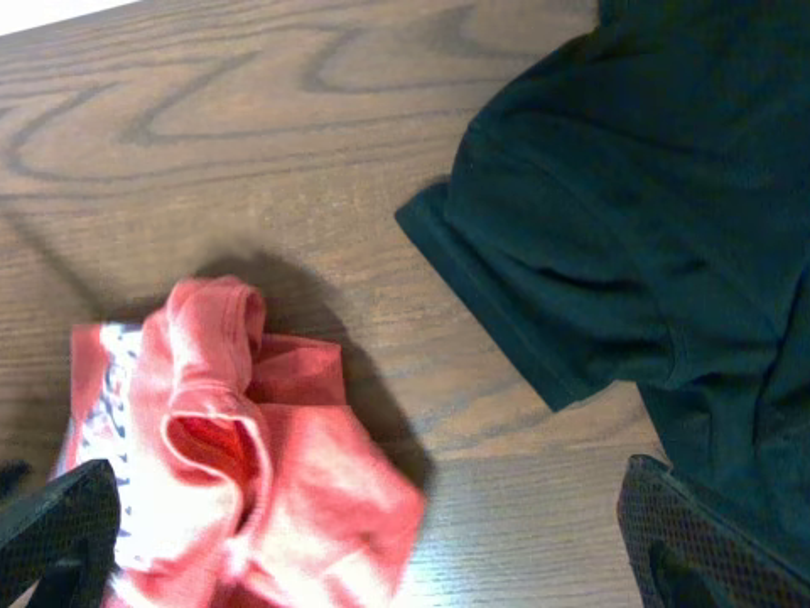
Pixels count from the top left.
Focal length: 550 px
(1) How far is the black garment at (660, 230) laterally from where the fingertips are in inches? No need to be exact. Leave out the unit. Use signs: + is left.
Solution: -6
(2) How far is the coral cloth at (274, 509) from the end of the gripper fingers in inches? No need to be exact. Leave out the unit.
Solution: 8
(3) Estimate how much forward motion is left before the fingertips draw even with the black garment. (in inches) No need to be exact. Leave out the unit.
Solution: 9
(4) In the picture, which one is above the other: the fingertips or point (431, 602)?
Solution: the fingertips
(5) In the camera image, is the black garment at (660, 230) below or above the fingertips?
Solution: above
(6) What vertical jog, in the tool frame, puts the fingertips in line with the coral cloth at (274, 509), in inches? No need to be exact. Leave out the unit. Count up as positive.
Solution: -6
